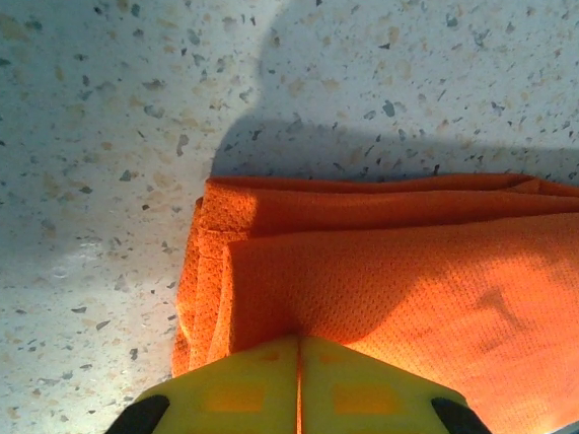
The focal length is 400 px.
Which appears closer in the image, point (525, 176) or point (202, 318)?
point (202, 318)

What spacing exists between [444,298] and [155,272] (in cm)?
7.4

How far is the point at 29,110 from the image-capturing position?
0.073 metres

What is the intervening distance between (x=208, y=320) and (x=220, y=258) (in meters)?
0.018

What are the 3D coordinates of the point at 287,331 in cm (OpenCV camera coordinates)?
(0.0, 2.5, 8.7)

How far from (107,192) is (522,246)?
10.7 cm

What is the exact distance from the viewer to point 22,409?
0.105m

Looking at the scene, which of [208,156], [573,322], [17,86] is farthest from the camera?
[573,322]

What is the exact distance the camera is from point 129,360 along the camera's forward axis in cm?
11.1

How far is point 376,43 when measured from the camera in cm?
9.3

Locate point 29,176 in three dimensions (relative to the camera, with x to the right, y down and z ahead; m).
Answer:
(-0.052, -0.008, 0.079)

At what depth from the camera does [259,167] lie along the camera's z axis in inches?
3.84

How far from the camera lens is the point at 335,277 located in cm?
8.7

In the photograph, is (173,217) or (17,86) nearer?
(17,86)

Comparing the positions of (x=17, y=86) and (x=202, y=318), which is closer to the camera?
(x=17, y=86)

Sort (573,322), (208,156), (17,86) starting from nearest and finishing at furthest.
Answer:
(17,86), (208,156), (573,322)

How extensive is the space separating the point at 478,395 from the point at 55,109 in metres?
0.144

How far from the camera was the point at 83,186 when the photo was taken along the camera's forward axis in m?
0.084

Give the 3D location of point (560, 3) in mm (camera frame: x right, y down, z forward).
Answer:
(77, -60, 109)

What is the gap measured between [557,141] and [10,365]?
0.181 metres

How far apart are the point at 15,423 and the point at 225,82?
4.16 inches

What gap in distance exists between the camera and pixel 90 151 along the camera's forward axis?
0.266ft

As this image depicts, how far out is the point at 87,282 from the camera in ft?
0.311
